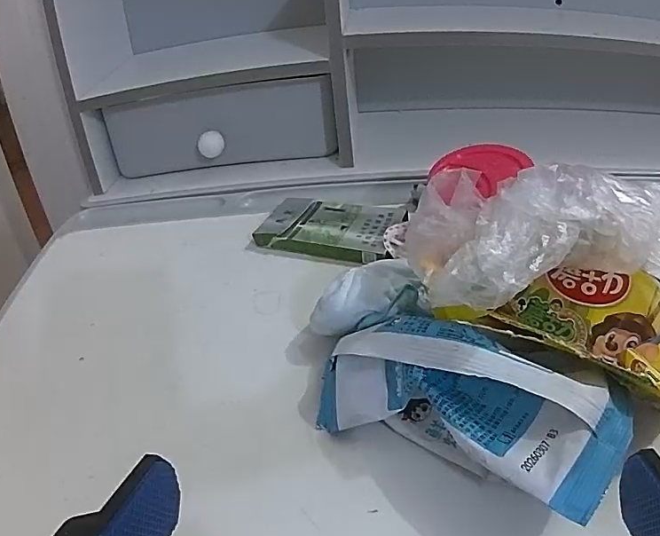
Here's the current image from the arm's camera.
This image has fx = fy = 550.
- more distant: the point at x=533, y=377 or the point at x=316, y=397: The point at x=316, y=397
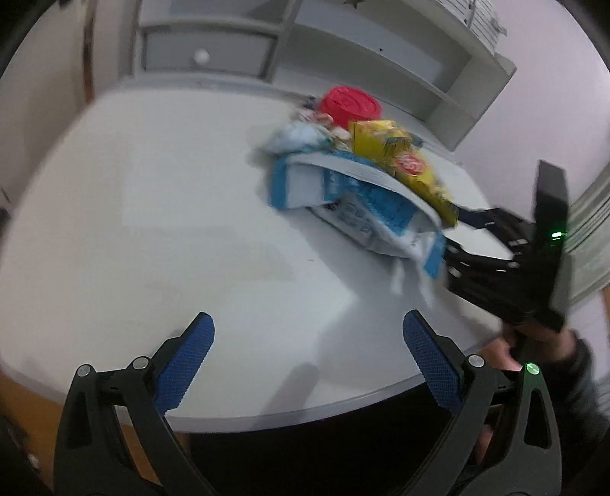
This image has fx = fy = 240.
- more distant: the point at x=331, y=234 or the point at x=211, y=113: The point at x=211, y=113
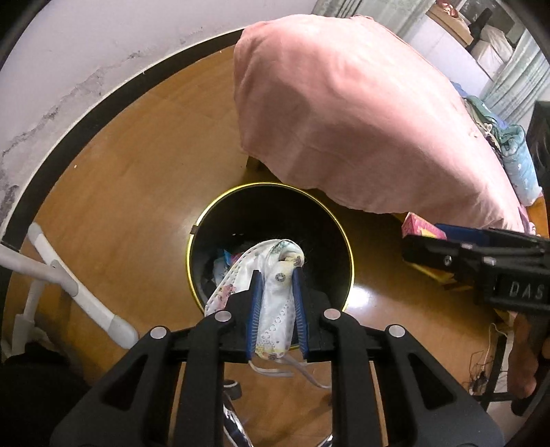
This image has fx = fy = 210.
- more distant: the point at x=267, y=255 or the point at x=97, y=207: The point at x=97, y=207
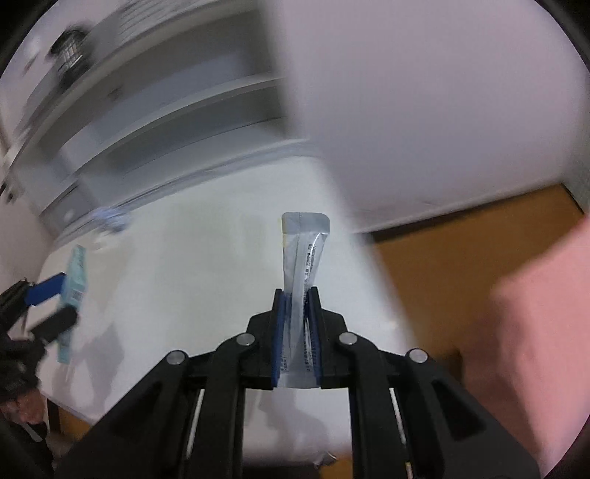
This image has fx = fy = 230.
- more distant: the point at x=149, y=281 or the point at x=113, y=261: The point at x=113, y=261
